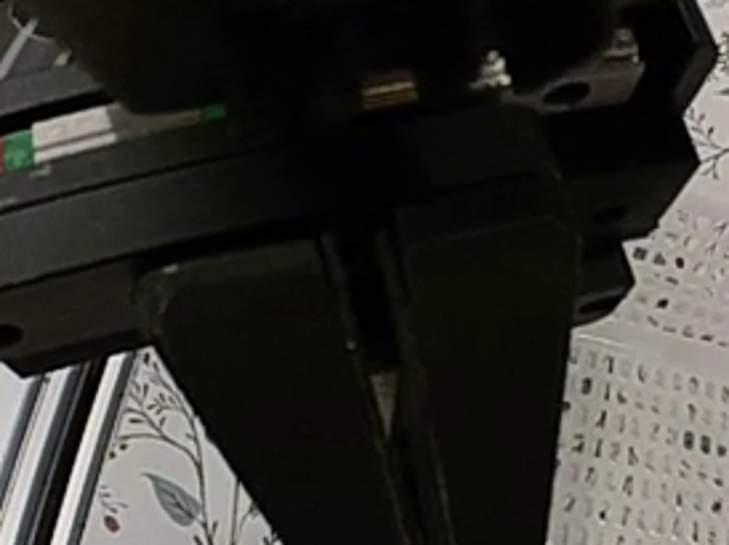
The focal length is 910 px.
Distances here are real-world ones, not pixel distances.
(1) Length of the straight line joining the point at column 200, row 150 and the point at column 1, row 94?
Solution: Roughly 2.7 cm in a straight line.
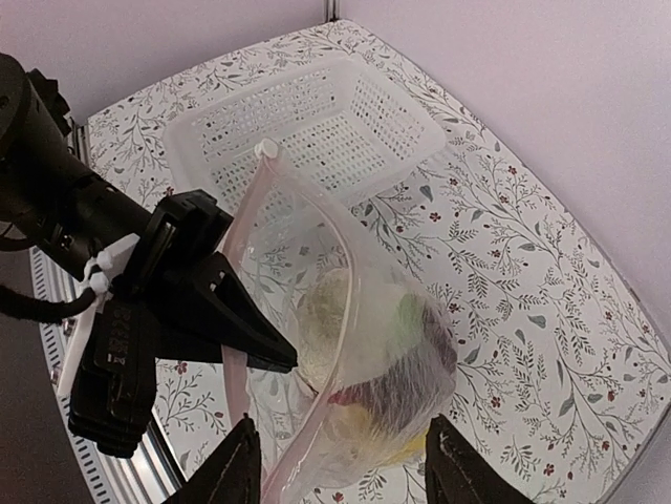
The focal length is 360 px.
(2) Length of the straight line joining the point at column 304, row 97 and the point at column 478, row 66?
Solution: Roughly 33.0 cm in a straight line.
